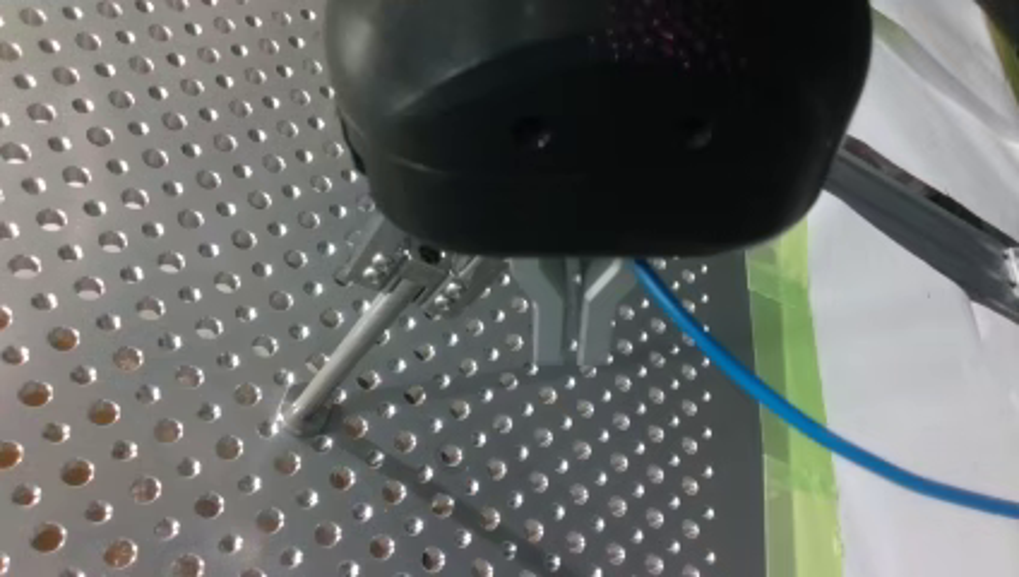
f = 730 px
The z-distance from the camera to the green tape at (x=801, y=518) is 36.8 centimeters.
